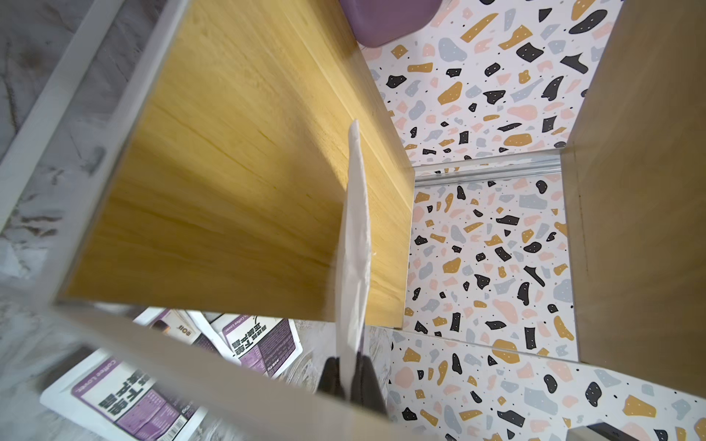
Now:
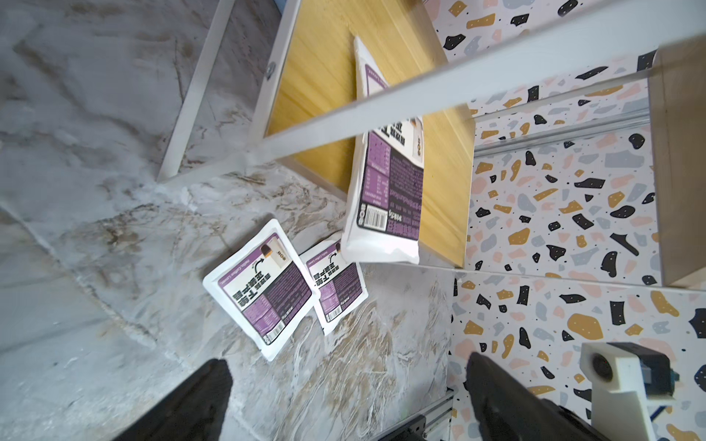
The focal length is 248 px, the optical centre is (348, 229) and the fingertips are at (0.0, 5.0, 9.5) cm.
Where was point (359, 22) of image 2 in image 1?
[275, 77]
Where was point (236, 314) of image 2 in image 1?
[105, 427]
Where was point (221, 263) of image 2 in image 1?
[79, 362]
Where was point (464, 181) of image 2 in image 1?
[403, 235]
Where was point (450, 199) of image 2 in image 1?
[392, 261]
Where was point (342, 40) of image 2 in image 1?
[246, 105]
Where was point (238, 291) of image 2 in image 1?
[108, 396]
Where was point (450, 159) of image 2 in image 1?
[391, 217]
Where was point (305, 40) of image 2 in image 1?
[172, 110]
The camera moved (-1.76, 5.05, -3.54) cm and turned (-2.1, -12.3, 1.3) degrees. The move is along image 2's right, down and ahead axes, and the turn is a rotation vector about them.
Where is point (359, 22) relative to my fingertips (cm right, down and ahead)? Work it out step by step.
In image 1: (275, 77)
Lens distortion: small, but non-square pixels can throw off triangulation
Depth by eye ~ 15.5 cm
Right of the camera ~ 0.7 cm
Down from the camera ~ -12.1 cm
Offset = (right, down, depth) - fingertips = (0.7, -12.1, 15.5) - (0.0, 5.0, 9.5) = (0.7, -17.1, 6.0) cm
Would the fingertips close on that exact spot? no
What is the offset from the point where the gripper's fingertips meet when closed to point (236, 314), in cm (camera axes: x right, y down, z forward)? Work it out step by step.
In image 1: (105, 427)
Lens distortion: small
Corrected for the turn = (105, 427) rotated by (2.1, 12.3, -1.3) degrees = (200, 388)
Parallax in y = 388 - 314 = 74 px
Pixels from centre = 388 - 229 = 159 px
Depth = (focal length * move down - pixels from centre * move ahead) / parallax = (248 * 5.05 - 159 * (-3.54)) / 74 = (1252.4 - (-562.86)) / 74 = 1815.26 / 74 = 24.5 cm
Right of the camera ~ -11.1 cm
Down from the camera ~ 7.9 cm
Offset = (right, down, depth) - fingertips = (-11.1, 7.9, 24.5) - (0.0, 5.0, 9.5) = (-11.1, 2.9, 15.0) cm
Would the fingertips close on that exact spot? no
